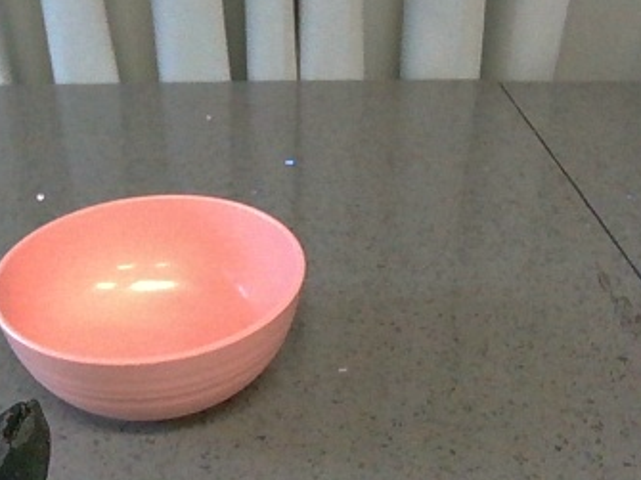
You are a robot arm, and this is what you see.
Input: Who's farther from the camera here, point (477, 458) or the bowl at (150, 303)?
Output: the bowl at (150, 303)
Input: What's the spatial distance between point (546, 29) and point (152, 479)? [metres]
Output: 0.576 metres
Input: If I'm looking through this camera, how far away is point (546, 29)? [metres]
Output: 0.710 metres
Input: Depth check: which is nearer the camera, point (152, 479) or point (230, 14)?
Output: point (152, 479)
